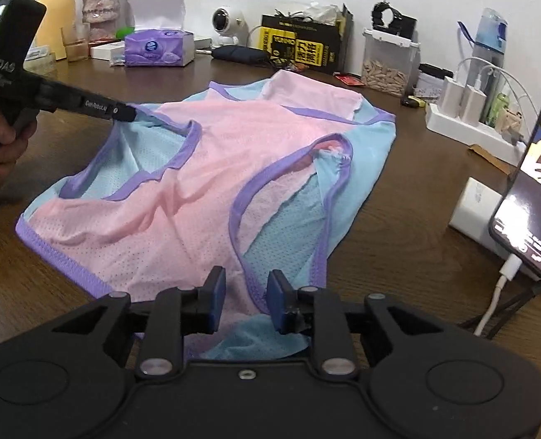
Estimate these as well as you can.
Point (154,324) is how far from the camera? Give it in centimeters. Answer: Close to 7.0 centimeters.
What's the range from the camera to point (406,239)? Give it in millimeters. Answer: 217 millimeters or so.
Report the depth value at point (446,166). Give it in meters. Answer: Point (446,166) sits about 0.330 meters away.
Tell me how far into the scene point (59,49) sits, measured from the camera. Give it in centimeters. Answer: Point (59,49) sits about 61.4 centimeters away.
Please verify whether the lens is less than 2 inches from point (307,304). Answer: no
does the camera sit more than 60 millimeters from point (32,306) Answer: yes
